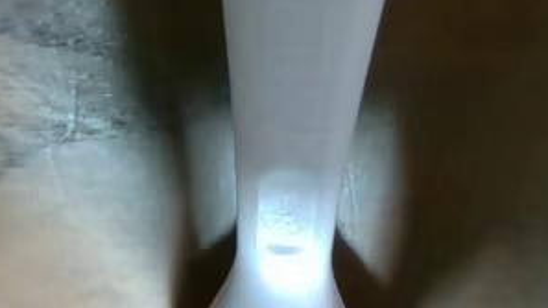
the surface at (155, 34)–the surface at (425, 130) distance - 3.3 centimeters
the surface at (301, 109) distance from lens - 6.7 centimeters
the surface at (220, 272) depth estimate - 8.9 centimeters
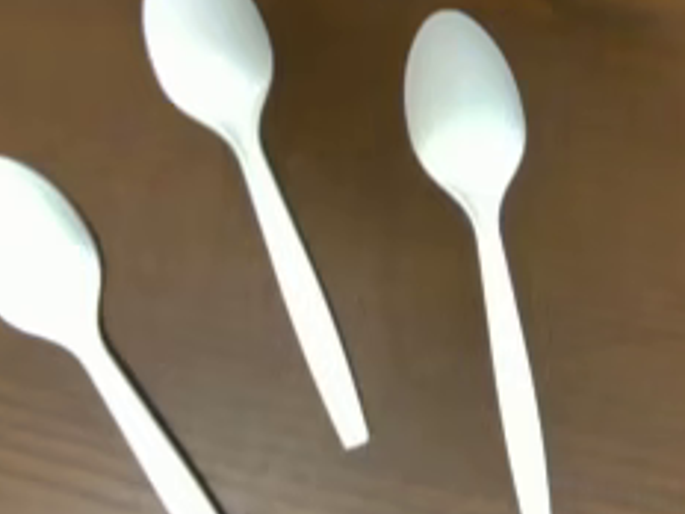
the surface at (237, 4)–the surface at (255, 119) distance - 3.7 centimeters
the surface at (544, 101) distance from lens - 31.1 centimeters
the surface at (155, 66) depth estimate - 30.5 centimeters
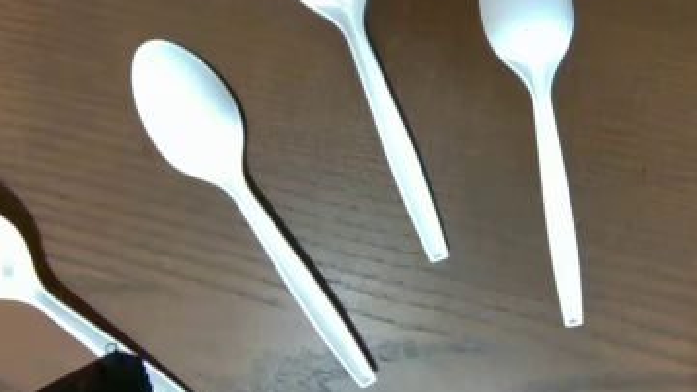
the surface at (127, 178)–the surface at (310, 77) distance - 8.8 centimeters
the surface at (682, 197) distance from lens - 25.1 centimeters
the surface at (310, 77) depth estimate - 26.2 centimeters
